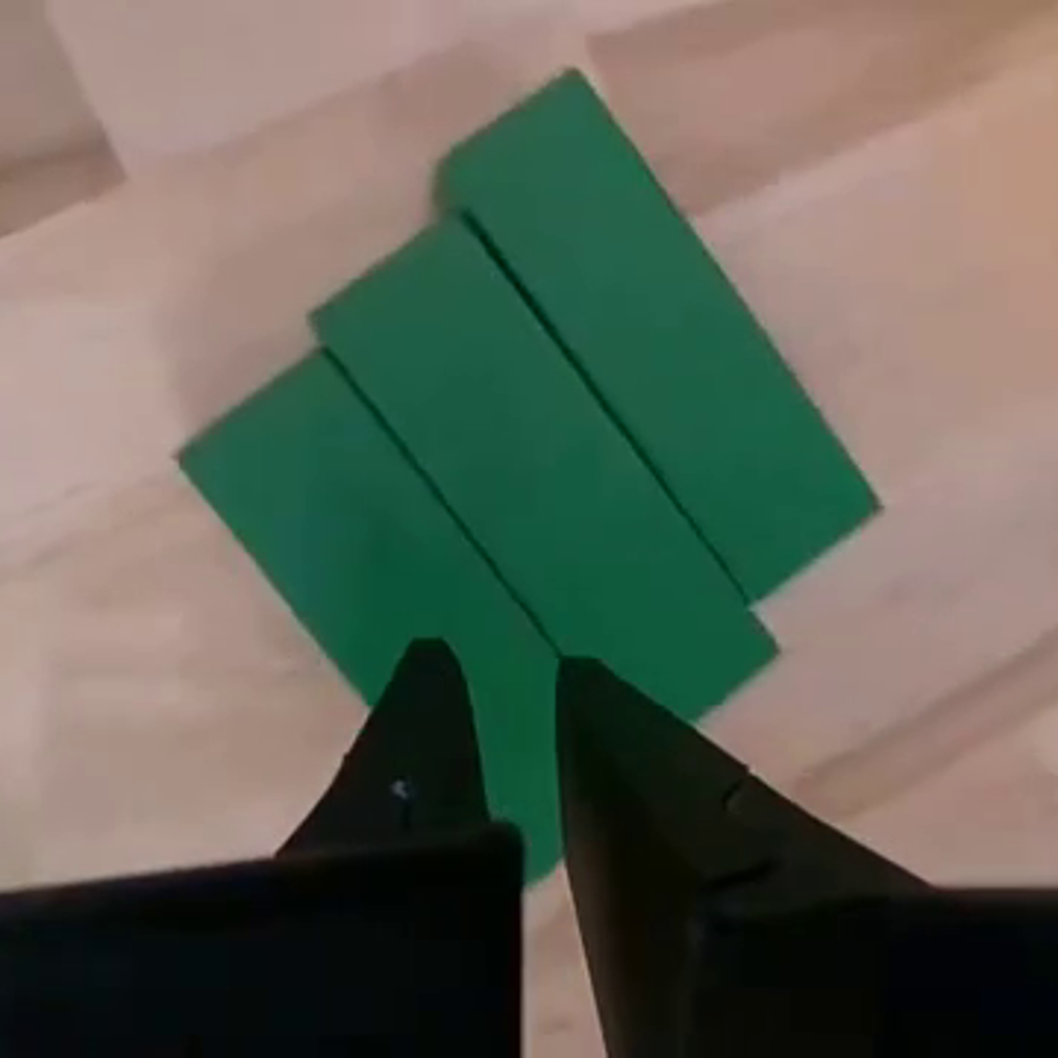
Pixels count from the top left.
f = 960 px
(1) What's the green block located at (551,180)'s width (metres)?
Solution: 0.024 metres
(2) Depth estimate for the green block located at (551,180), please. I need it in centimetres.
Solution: 13.2 centimetres
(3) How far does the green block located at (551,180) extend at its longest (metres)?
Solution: 0.076 metres
